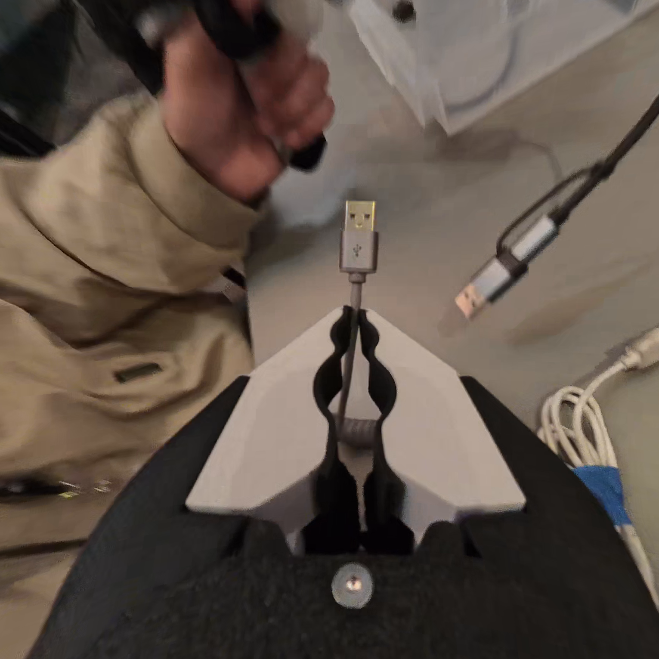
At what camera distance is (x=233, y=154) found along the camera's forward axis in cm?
24.8

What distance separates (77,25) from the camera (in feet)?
11.363

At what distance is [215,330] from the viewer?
35.2 centimetres

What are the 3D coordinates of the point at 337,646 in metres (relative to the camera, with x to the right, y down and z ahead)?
(0.001, 0.040, 0.042)

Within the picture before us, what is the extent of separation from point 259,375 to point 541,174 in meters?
0.231

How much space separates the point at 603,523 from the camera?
0.055 m

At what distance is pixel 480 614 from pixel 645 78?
1.027 ft

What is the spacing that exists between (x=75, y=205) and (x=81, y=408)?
0.158m

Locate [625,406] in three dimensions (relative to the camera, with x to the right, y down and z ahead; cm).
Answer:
(14.7, 3.9, 15.7)

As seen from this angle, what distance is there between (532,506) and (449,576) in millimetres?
23

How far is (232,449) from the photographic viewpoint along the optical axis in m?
0.075

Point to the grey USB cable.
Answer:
[358,245]

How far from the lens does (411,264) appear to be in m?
0.244

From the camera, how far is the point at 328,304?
0.878ft

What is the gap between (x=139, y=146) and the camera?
257 millimetres
